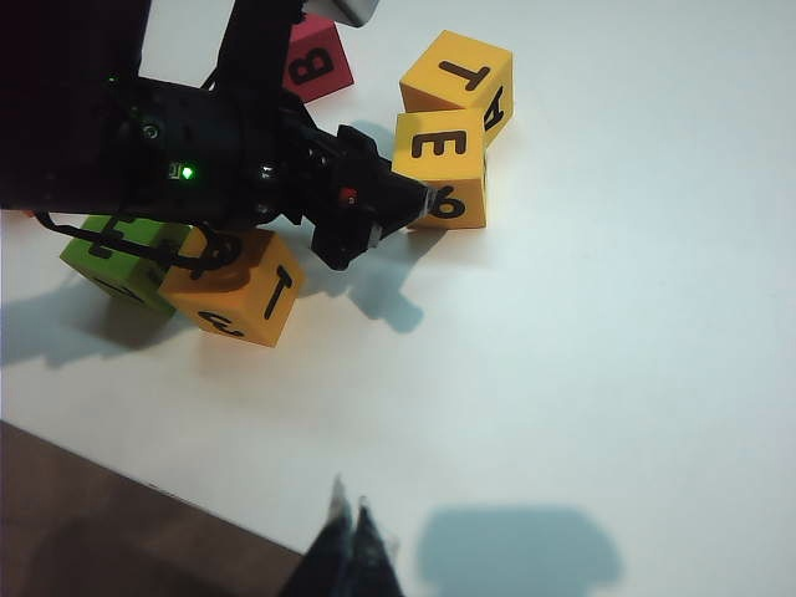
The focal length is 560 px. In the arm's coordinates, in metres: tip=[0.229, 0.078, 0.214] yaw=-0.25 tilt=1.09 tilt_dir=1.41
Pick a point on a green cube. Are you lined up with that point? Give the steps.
Green cube: pixel (131, 279)
Spot straight below the gripper: (457, 589)
Gap right in the picture ≈ -0.172 m
Gap up in the picture ≈ 0.148 m
Picture right, in the arm's axes = (cos(yaw), sin(yaw)) = (cos(-0.25), sin(-0.25)) = (0.969, -0.247)
Picture up, in the arm's axes = (-sin(yaw), cos(yaw)) = (0.247, 0.969)
Move = gap right · picture right + gap up · picture up = -0.172 · (0.969, -0.247) + 0.148 · (0.247, 0.969) = (-0.130, 0.186) m
Target = tip + move = (0.229, 0.078) + (-0.130, 0.186) = (0.099, 0.264) m
Length of the move = √((-0.130)² + 0.186²) = 0.227 m
Lined up (within 0.02 m)? 0.227 ≥ 0.02, so no
